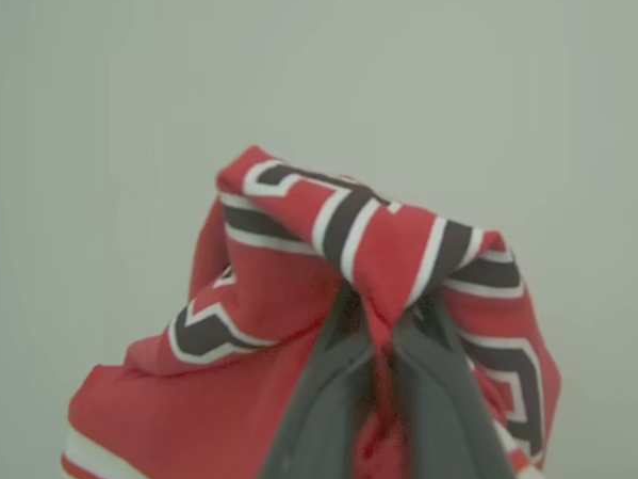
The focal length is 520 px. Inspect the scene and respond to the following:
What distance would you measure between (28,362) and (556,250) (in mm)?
448

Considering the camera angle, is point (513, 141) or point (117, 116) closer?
point (513, 141)

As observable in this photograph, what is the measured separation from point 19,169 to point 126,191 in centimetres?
8.8

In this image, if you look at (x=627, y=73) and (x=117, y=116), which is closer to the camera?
(x=627, y=73)

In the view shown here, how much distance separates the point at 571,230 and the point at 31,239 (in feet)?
1.432

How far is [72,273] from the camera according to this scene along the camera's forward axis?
445mm

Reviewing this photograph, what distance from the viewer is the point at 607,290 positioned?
15.21 inches

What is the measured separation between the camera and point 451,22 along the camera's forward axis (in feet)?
1.304

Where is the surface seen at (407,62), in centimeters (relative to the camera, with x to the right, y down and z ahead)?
(7.0, -13.8, 40.3)

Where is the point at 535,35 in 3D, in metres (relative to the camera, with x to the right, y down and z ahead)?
(0.167, -0.158, 0.387)

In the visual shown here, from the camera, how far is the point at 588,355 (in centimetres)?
39.7

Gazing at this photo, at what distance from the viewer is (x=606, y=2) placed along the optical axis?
0.377 m

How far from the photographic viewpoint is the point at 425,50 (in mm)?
401

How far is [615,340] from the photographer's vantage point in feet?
1.281

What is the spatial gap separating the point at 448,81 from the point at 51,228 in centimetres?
34.2

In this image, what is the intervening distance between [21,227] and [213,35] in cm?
22.1

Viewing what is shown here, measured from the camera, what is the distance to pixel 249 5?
16.53 inches

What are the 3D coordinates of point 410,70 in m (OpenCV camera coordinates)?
(0.072, -0.131, 0.403)

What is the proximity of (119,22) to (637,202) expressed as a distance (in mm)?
432

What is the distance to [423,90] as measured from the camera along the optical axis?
0.401 metres
